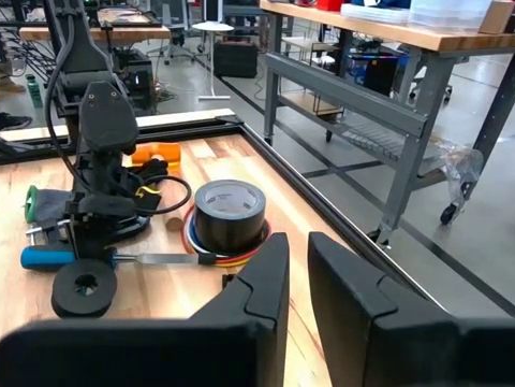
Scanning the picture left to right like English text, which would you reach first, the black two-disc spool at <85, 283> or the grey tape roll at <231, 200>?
the black two-disc spool

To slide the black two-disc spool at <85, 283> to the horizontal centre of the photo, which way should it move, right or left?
right

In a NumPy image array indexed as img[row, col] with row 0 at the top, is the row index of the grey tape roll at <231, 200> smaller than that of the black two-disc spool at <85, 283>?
yes

